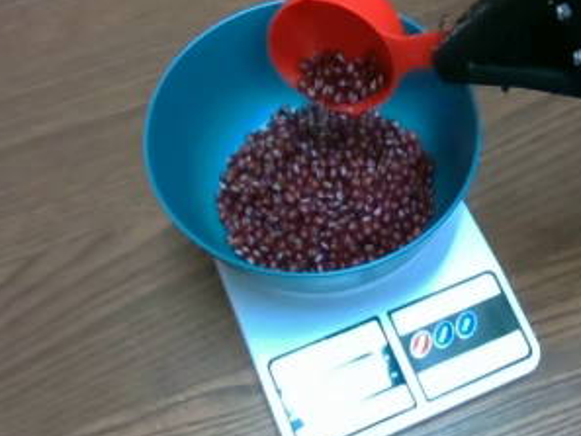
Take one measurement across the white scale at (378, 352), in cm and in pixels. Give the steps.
Physical size ≈ 15.1 cm
Edges: (256, 370), (501, 272)
Apparent size = √((501 − 256)² + (370 − 272)²) = 264 px
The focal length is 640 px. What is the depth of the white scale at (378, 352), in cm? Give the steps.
Distance = focal length × physical size / apparent size = 640 × 15.1 / 264 = 36.6 cm
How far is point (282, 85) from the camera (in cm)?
38.2
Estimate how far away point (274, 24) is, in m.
0.29
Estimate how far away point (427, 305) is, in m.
0.37
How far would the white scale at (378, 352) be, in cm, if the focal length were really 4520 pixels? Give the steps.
Distance = focal length × physical size / apparent size = 4520 × 15.1 / 264 = 258.5 cm
